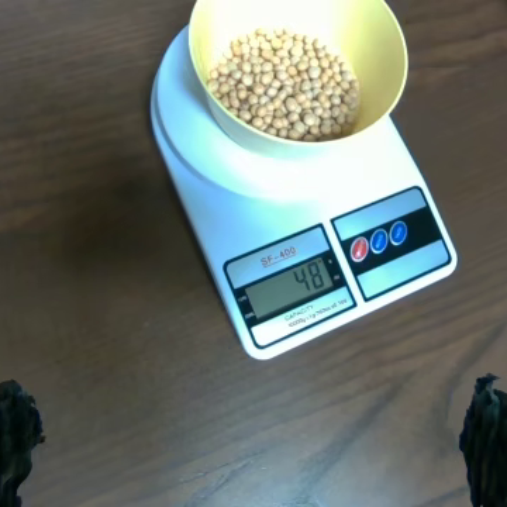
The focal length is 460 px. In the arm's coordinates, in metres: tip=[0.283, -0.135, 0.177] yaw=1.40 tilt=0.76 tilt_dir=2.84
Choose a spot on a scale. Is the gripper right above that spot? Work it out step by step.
Scale: at (321, 231)
Where the gripper would land: (212, 401)
Offset right in the picture: about 0.063 m
Offset up in the picture: about 0.101 m
Picture right, in the arm's axes = (cos(yaw), sin(yaw)) = (cos(1.40), sin(1.40)) = (0.170, 0.985)
Picture up, in the arm's axes = (-sin(yaw), cos(yaw)) = (-0.985, 0.170)
Move = offset right * picture right + offset up * picture up = 0.063 * (0.170, 0.985) + 0.101 * (-0.985, 0.170) = (-0.089, 0.079) m
New position = tip + move = (0.283, -0.135) + (-0.089, 0.079) = (0.194, -0.056) m
Distance to move = sqrt((-0.089)^2 + 0.079^2) = 0.119 m
Lined up (within 0.02 m)? 0.119 >= 0.02, so no
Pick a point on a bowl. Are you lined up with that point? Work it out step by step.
Bowl: at (355, 26)
Where the gripper would land: (212, 401)
Offset right in the picture: about 0.075 m
Offset up in the picture: about 0.216 m
Picture right, in the arm's axes = (cos(yaw), sin(yaw)) = (cos(1.40), sin(1.40)) = (0.170, 0.985)
Picture up, in the arm's axes = (-sin(yaw), cos(yaw)) = (-0.985, 0.170)
Move = offset right * picture right + offset up * picture up = 0.075 * (0.170, 0.985) + 0.216 * (-0.985, 0.170) = (-0.200, 0.111) m
New position = tip + move = (0.283, -0.135) + (-0.200, 0.111) = (0.083, -0.024) m
Distance to move = sqrt((-0.200)^2 + 0.111^2) = 0.229 m
Lined up (within 0.02 m)? 0.229 >= 0.02, so no
